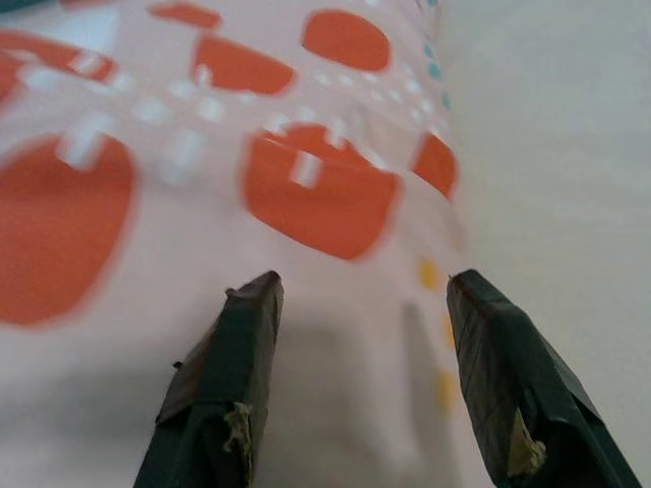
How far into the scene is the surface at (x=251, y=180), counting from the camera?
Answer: It's roughly 14.1 cm from the lens.
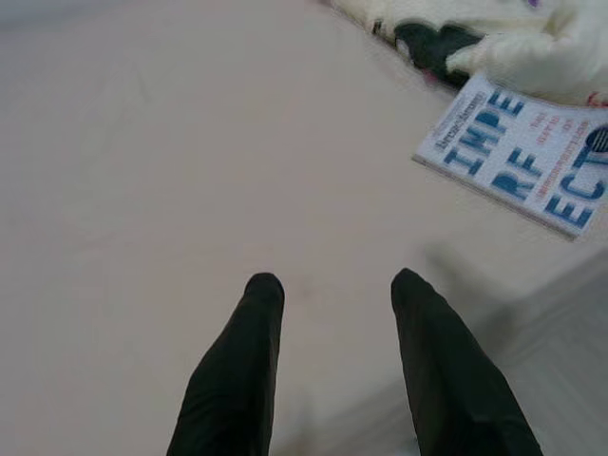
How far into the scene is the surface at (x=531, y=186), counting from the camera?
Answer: It's roughly 41.8 cm from the lens.
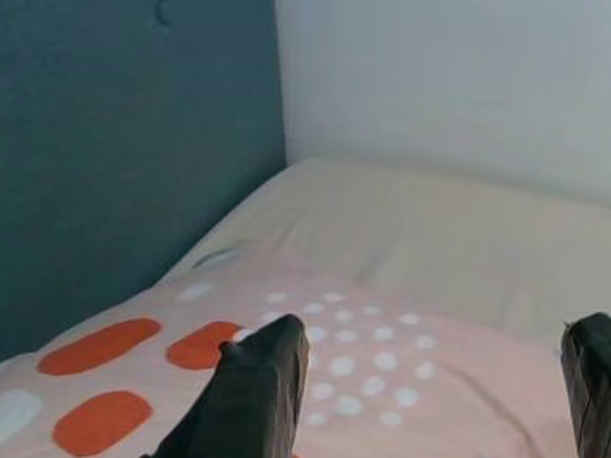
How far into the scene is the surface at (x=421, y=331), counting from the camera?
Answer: It's roughly 39.5 cm from the lens.
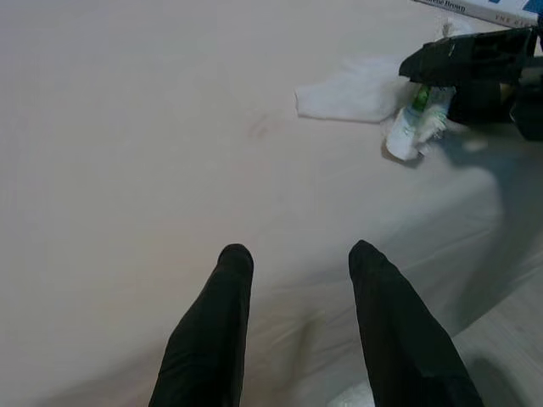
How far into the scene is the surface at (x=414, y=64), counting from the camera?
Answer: It's roughly 22.2 cm from the lens.
